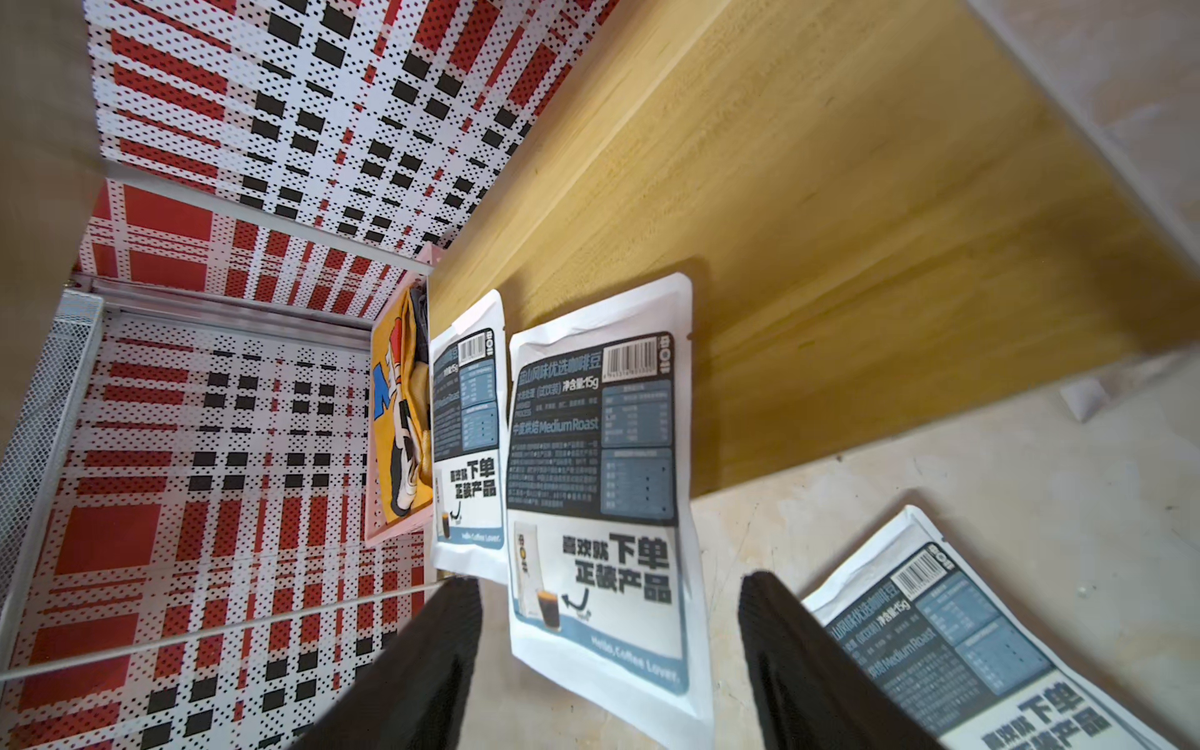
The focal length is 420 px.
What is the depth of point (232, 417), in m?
0.612
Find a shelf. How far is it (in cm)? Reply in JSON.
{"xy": [844, 227], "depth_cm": 11.1}
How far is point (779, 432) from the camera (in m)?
0.117
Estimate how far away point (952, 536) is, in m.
0.208
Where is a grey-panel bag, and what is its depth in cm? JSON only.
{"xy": [597, 507], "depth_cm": 14.3}
